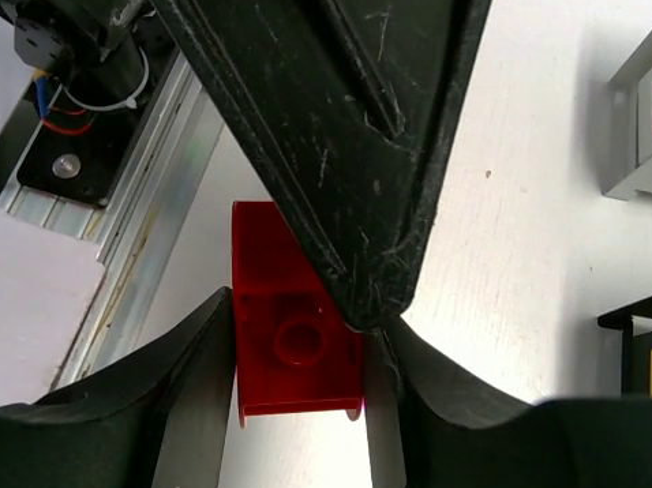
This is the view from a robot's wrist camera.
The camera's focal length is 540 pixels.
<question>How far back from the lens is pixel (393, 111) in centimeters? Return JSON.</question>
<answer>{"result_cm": 9.0}</answer>
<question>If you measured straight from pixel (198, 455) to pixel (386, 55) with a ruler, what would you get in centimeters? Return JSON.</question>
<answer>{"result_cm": 7.7}</answer>
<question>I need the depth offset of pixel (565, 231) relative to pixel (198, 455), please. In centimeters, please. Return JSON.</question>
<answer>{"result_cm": 30.2}</answer>
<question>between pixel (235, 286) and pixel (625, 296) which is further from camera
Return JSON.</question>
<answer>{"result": "pixel (625, 296)"}</answer>
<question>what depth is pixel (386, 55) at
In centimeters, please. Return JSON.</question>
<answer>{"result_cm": 8.8}</answer>
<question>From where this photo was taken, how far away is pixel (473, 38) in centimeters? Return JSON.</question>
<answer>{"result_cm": 8.7}</answer>
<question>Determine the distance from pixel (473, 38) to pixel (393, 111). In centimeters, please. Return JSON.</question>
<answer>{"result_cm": 1.7}</answer>
